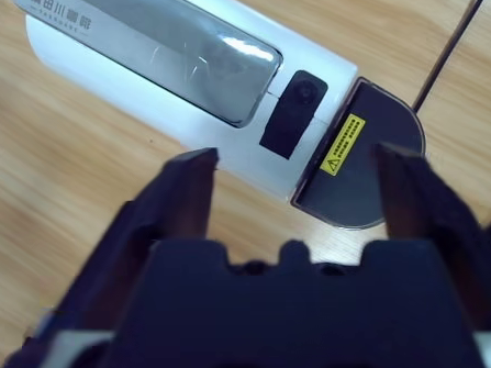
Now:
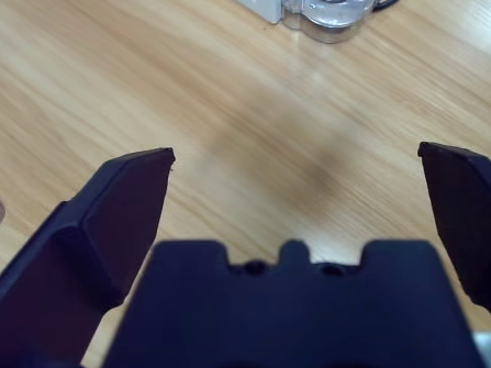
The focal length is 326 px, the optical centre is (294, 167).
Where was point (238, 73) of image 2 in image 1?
[267, 234]
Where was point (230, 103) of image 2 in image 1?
[264, 258]
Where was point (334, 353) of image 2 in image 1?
on the gripper
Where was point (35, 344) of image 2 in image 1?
on the gripper
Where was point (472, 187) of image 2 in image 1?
on the gripper
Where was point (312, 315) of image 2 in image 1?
on the gripper
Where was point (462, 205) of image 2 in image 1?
on the gripper
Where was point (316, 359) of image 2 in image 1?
on the gripper
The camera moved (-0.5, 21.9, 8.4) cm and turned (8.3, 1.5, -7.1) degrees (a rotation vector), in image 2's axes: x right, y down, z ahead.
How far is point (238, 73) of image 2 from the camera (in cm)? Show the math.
In image 1: (267, 234)
Lens distortion: small
Corrected for the turn = (267, 234) rotated by (-8.3, -1.5, 7.1) degrees = (246, 281)
Shift in y = 281 − 73 = 208 px
Pixels from centre = 281 − 167 = 114 px
Depth = (focal length × move down − pixels from centre × move ahead) ÷ shift = (326 × 21.9 − 114 × 8.4) ÷ 208 = (7139.4 − 957.6) ÷ 208 = 6181.8 ÷ 208 = 29.7 cm
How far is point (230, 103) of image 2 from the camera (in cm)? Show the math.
In image 1: (264, 258)
Lens distortion: small
Corrected for the turn = (264, 258) rotated by (-8.3, -1.5, 7.1) degrees = (239, 306)
Shift in y = 306 − 103 = 203 px
Pixels from centre = 306 − 167 = 139 px
Depth = (focal length × move down − pixels from centre × move ahead) ÷ shift = (326 × 21.9 − 139 × 8.4) ÷ 203 = (7139.4 − 1167.6) ÷ 203 = 5971.8 ÷ 203 = 29.4 cm
